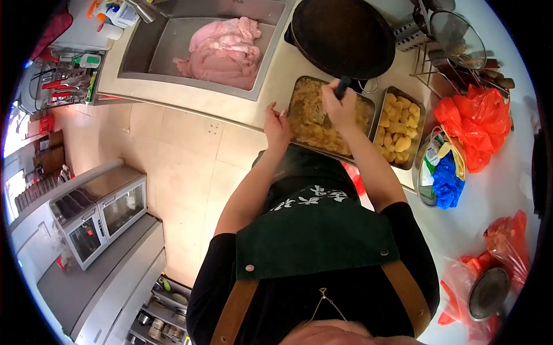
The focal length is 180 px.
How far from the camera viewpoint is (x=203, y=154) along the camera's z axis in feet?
4.50

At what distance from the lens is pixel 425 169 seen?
47.0cm

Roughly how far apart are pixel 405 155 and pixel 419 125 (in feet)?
0.42

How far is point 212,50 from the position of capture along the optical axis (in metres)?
0.54

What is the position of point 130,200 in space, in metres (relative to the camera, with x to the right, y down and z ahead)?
(-1.471, 0.268, 1.347)

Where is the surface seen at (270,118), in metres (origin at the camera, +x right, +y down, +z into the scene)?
(-0.011, -0.142, 0.438)

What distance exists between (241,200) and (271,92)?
328 millimetres

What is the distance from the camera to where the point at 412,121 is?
459 mm

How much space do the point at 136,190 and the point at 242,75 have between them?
1578 mm

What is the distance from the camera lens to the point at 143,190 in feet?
4.70

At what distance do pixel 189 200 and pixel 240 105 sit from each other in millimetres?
1341

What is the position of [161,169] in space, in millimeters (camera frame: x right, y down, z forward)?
(-1079, -45, 1445)

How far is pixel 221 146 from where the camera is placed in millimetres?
1355

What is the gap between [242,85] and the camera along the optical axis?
60.5cm

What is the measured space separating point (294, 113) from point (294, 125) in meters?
0.04

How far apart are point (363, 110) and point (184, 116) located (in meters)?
1.31

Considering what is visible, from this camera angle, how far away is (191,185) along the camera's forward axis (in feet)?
4.88

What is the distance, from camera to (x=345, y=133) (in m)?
0.33
